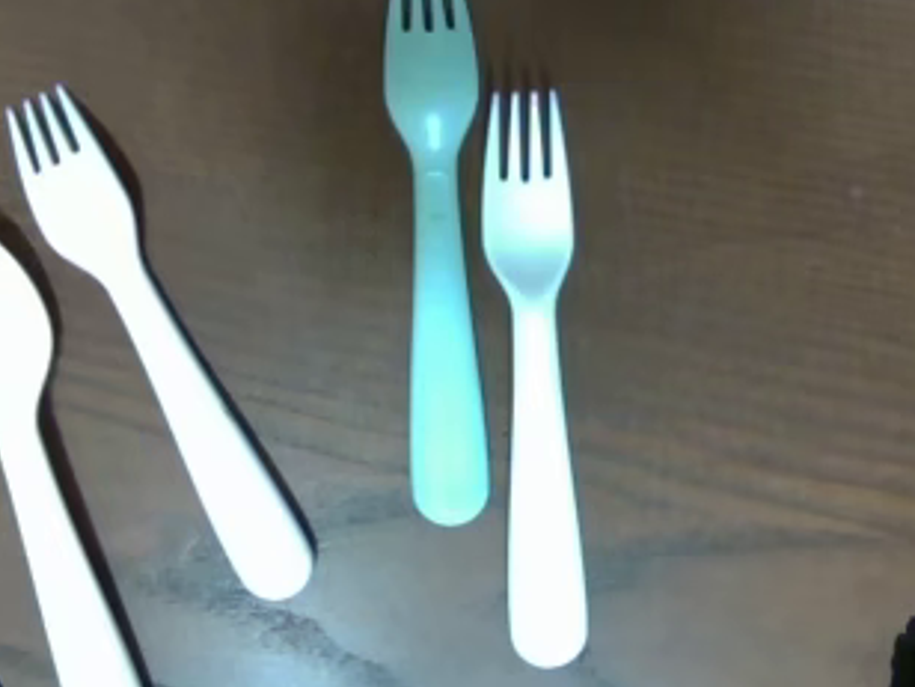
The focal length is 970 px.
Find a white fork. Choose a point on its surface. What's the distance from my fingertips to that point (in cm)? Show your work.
Where the fingertips would meet: at (424, 674), depth ≈ 9.5 cm
White fork: at (527, 168), depth ≈ 27.3 cm
Forward = object depth - fingertip depth = 27.3 - 9.5 = 17.8 cm
Right of the fingertips ≈ 2.7 cm
Down from the fingertips ≈ -8.0 cm
Straight-line distance = √(forward² + right² + down²) = √(17.8² + 2.7² + (-8.0)²) = 19.7 cm
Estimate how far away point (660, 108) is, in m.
0.277
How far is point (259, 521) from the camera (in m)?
0.275
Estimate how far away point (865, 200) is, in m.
0.278
